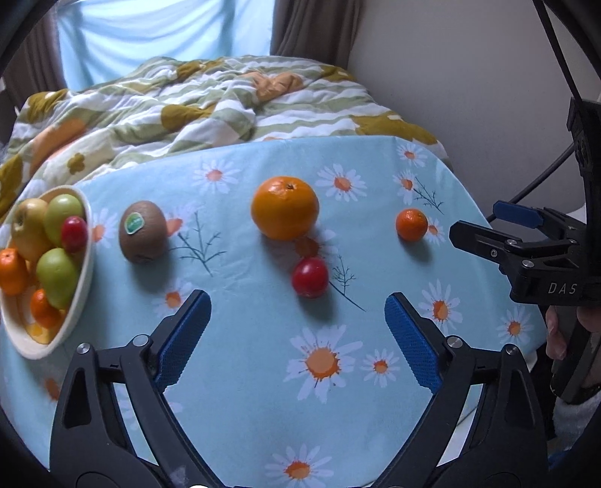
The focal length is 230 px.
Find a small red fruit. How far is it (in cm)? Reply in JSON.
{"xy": [310, 275], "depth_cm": 17.4}
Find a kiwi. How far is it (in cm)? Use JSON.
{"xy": [142, 226], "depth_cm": 15.9}
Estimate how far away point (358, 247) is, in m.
0.221
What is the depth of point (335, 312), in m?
0.184
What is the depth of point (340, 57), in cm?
105.1
